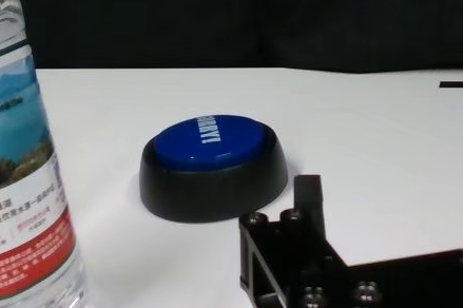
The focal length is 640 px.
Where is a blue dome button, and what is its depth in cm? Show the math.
Pixel: (210, 142)
Endpoints: (155, 151), (264, 135)
Size in the image = √((264 − 155)² + (151 − 135)²) = 110 px
Physical size ≈ 6.2 cm
Distance = focal length × physical size ÷ size in the image = 640 × 6.2 ÷ 110 = 36.1 cm
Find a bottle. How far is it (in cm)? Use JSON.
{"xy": [13, 264], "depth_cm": 23.7}
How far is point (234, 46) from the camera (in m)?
0.620
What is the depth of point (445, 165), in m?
0.392
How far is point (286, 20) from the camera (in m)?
0.588
